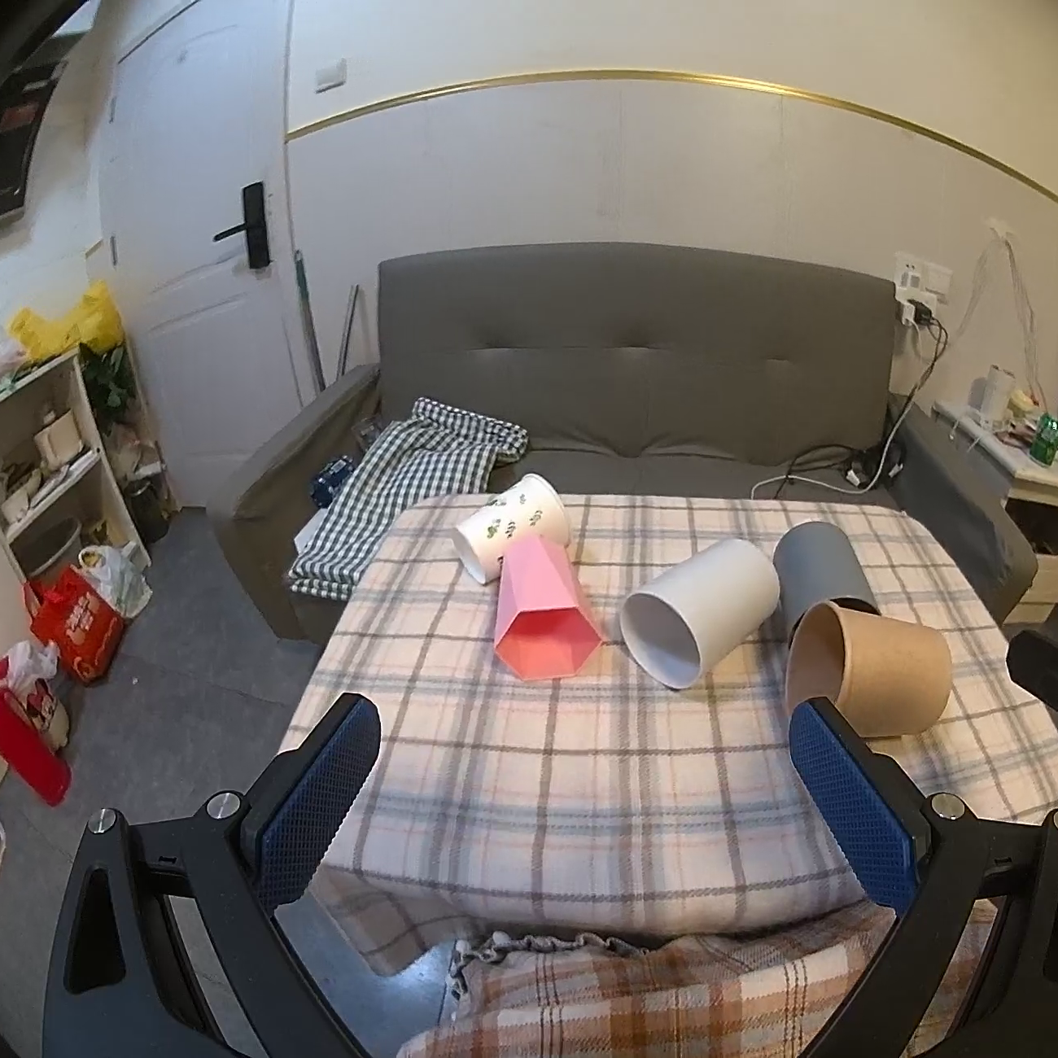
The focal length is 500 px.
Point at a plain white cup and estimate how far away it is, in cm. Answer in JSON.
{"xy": [693, 630], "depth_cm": 28.6}
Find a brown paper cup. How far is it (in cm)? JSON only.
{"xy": [884, 670], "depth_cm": 23.8}
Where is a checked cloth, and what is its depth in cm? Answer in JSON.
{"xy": [408, 456], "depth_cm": 91.1}
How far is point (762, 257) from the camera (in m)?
0.852
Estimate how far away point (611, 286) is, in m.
0.910
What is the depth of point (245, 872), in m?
0.049
